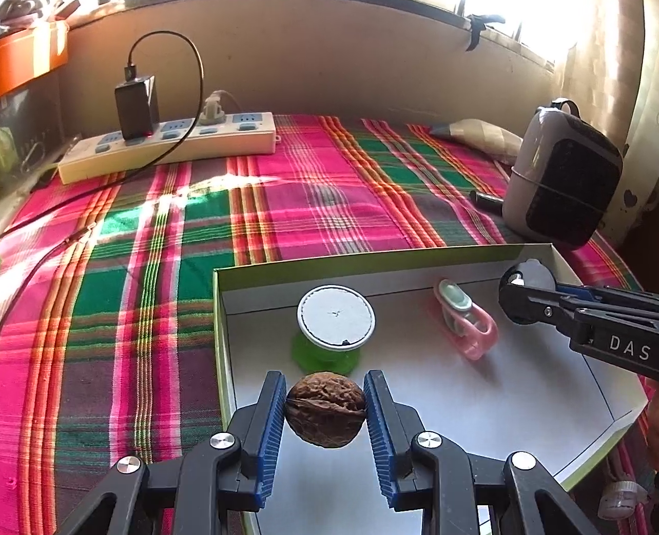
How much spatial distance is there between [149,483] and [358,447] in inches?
3.69

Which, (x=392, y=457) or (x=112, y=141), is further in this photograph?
(x=112, y=141)

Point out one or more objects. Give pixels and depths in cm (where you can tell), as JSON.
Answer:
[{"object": "power strip", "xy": [208, 144], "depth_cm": 29.1}, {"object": "plaid cloth", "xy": [118, 310], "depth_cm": 15.8}, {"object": "pink clip", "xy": [467, 318], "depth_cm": 16.6}, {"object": "small white cap", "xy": [624, 497]}, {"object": "brown walnut", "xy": [326, 415], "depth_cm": 10.0}, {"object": "white box lid", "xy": [478, 413], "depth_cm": 14.2}]

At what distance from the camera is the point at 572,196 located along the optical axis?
22.4 centimetres

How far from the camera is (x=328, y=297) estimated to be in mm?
142

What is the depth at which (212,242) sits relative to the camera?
0.207 m

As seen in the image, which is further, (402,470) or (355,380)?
(355,380)

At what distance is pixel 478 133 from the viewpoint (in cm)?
41.4

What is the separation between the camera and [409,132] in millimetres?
440

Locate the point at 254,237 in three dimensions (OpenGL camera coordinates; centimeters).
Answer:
(-5.2, 2.1, -21.5)

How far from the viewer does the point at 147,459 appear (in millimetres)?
105

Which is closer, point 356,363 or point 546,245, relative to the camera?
point 356,363

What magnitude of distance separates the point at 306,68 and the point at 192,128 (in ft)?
0.829

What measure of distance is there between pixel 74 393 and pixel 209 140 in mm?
260

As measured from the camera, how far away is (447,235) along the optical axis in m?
0.252

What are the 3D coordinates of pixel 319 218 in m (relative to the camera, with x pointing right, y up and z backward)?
(-0.008, 0.038, -0.240)

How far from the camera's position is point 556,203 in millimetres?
233

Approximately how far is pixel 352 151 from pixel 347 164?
0.041 meters
